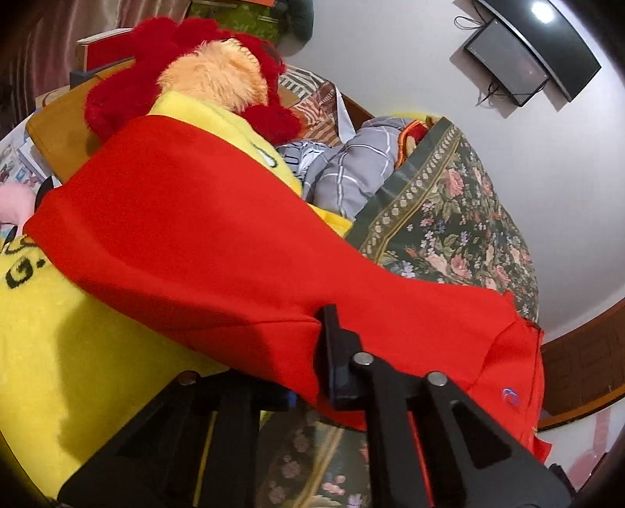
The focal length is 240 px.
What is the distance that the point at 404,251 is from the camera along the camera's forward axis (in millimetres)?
314

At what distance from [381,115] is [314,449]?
4.458ft

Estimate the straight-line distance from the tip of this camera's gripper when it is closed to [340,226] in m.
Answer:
0.138

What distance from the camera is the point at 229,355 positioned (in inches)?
3.11

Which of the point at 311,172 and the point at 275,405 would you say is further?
the point at 311,172

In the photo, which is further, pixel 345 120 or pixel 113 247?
pixel 345 120

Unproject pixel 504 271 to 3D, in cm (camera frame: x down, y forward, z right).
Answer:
(4.2, 41.6, 43.8)

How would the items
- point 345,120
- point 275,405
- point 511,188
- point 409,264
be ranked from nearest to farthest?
point 275,405 → point 409,264 → point 345,120 → point 511,188

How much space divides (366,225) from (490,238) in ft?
1.051

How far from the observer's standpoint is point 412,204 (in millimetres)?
316

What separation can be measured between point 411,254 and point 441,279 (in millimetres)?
56

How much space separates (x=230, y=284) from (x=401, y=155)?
1.117ft

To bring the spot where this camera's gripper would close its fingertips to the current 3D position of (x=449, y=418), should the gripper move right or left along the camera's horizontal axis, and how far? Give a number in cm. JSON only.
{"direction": "right", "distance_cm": 4.0}

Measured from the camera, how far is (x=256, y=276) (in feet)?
0.339

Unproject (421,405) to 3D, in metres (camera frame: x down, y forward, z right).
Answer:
(0.052, 0.064, 0.037)

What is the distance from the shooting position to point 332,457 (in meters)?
0.103

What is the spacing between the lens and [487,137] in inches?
34.69

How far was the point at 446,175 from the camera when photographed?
0.343 m

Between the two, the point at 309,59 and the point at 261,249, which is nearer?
the point at 261,249

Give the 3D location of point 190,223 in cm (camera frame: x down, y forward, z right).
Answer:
(-1.3, 9.7, -5.5)

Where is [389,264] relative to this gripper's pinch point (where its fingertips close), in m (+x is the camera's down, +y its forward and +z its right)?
(-0.021, 0.151, 0.093)

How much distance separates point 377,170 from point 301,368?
0.295m

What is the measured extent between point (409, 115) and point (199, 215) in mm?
1286

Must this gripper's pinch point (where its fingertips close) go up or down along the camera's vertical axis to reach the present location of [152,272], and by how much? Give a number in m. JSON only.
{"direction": "up", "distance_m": 0.026}

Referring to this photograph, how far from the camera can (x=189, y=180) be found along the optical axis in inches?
4.01

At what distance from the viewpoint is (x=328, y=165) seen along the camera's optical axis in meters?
0.308

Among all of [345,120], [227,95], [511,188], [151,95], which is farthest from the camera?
[511,188]
